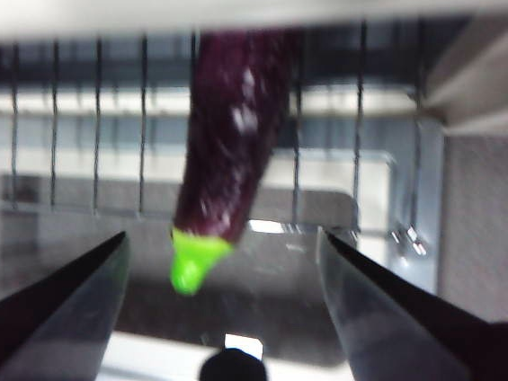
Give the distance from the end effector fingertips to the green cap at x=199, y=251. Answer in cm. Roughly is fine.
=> 4 cm.
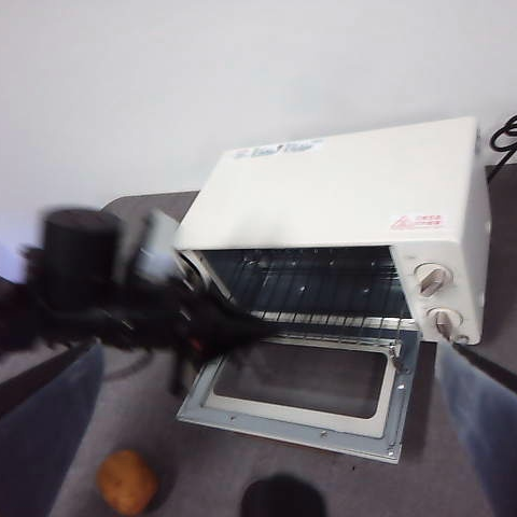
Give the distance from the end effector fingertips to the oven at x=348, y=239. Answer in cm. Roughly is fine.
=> 38 cm.
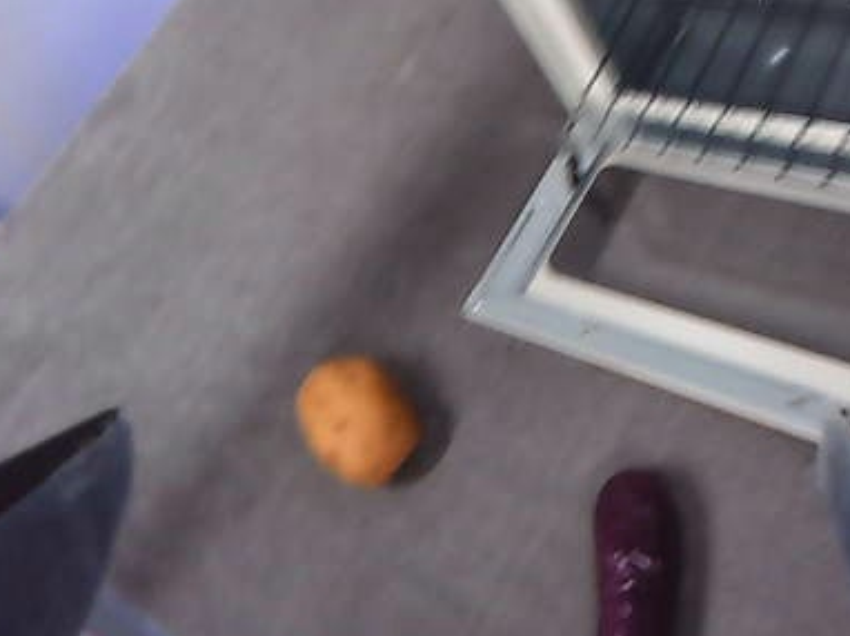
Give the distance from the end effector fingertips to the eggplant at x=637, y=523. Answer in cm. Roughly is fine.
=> 39 cm.
